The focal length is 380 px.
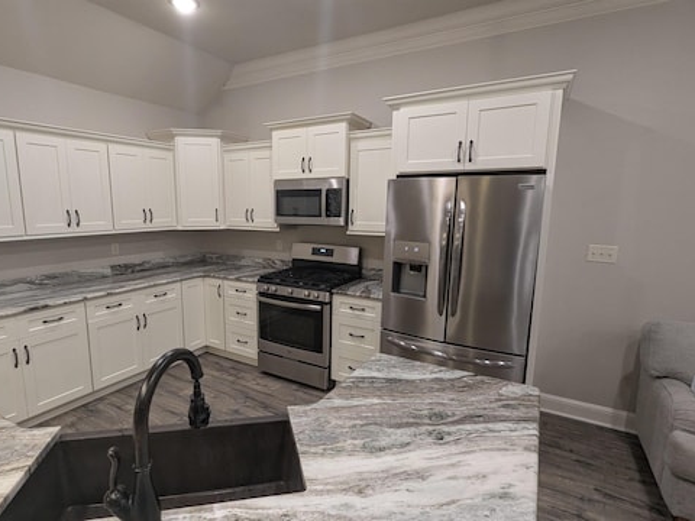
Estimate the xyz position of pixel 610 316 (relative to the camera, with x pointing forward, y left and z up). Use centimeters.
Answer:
(295, -186, -40)

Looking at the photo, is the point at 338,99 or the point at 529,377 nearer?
the point at 529,377

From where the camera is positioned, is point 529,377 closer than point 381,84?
Yes

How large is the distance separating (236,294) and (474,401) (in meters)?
2.75

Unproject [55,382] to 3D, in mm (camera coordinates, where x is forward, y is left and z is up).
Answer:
(2578, 2201, -922)

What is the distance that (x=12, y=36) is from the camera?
2.49 metres

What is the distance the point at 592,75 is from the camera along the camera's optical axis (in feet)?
9.24

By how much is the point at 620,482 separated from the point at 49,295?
4070mm

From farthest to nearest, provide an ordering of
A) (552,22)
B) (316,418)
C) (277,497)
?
(552,22) → (316,418) → (277,497)

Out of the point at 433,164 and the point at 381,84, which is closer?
the point at 433,164

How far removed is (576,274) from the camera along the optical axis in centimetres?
300

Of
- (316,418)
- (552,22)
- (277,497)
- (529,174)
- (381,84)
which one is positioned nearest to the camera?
(277,497)

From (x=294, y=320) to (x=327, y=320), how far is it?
0.34 m

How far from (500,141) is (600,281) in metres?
1.34

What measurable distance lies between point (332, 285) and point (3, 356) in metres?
2.41

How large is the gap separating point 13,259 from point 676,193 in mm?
4903

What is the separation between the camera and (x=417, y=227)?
8.65 feet

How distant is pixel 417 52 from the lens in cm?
332

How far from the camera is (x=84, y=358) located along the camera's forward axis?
276 centimetres

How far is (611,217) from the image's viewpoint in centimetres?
287

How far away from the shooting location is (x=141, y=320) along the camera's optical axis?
3167mm

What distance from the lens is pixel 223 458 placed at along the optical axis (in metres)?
1.13

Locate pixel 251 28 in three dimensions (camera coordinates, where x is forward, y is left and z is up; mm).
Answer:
(3132, 839, 1990)
